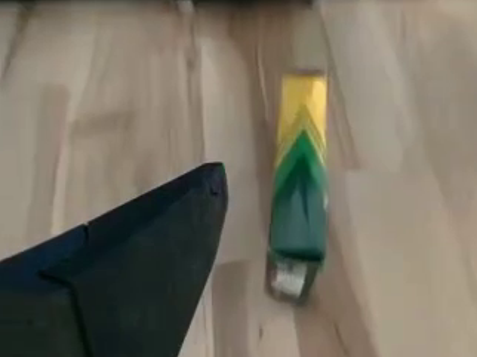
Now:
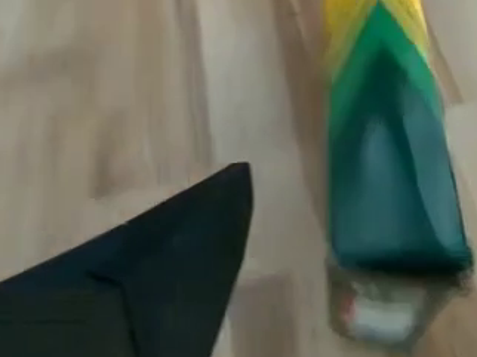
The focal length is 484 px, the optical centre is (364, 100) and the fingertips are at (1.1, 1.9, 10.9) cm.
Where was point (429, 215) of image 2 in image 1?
[312, 234]
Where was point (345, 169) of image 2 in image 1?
[278, 210]
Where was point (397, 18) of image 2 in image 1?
[312, 140]
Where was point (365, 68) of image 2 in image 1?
[293, 165]
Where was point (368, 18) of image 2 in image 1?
[297, 138]
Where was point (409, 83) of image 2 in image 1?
[311, 176]
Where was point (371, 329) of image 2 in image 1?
[283, 287]
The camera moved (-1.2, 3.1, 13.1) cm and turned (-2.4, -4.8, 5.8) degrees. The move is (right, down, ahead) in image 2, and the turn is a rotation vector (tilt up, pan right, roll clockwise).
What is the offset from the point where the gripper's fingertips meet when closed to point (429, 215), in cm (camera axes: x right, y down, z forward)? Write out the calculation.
Same point in image 1: (312, 234)
Lens distortion: small
With the camera's turn undone = (312, 234) rotated by (2.4, 4.8, -5.8) degrees = (366, 214)
Shift in x = 366 − 429 = -63 px
Pixels from centre = 366 − 364 = 2 px
Depth = (focal length × move right − pixels from centre × move ahead) ÷ shift = (484 × (-1.2) − 2 × 13.1) ÷ (-63) = (-580.8 − 26.2) ÷ (-63) = -607 ÷ (-63) = 9.6 cm
Right of the camera = (x − centre x) × depth ÷ focal length = (429 − 364) × 9.6 ÷ 484 = 1.3 cm
Down from the camera = (y − centre y) × depth ÷ focal length = (215 − 100) × 9.6 ÷ 484 = 2.3 cm
Offset = (right, down, depth) − fingertips = (1.3, 2.3, 9.6) − (1.1, 1.9, 10.9) = (0.2, 0.4, -1.3) cm
If I closed now, would that point be between the fingertips? yes
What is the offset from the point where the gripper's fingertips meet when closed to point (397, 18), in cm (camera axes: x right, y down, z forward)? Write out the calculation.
Same point in image 1: (312, 140)
Lens distortion: small
With the camera's turn undone = (312, 140) rotated by (2.4, 4.8, -5.8) degrees = (356, 122)
Shift in y = 122 − 18 = 104 px
Pixels from centre = 122 − 100 = 22 px
Depth = (focal length × move down − pixels from centre × move ahead) ÷ shift = (484 × 3.1 − 22 × 13.1) ÷ 104 = (1500.4 − 288.2) ÷ 104 = 1212.2 ÷ 104 = 11.7 cm
Right of the camera = (x − centre x) × depth ÷ focal length = (397 − 364) × 11.7 ÷ 484 = 0.8 cm
Down from the camera = (y − centre y) × depth ÷ focal length = (18 − 100) × 11.7 ÷ 484 = -2.0 cm
Offset = (right, down, depth) − fingertips = (0.8, -2.0, 11.7) − (1.1, 1.9, 10.9) = (-0.3, -3.9, 0.8) cm
If I closed now, would that point be between the fingertips? no
